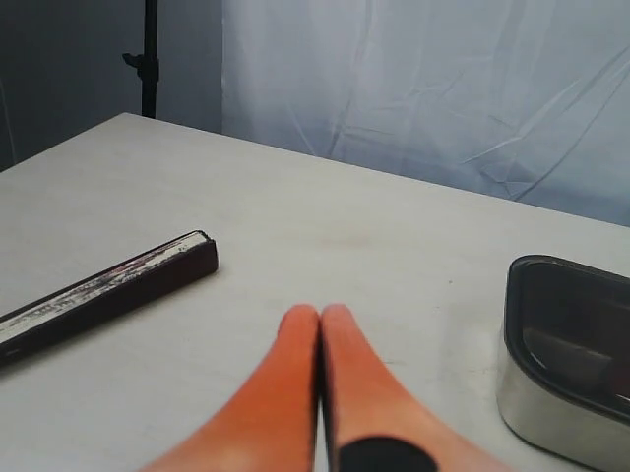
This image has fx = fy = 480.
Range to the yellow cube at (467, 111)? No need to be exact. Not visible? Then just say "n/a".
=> n/a
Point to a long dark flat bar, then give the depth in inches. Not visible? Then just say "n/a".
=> (104, 290), 14 inches
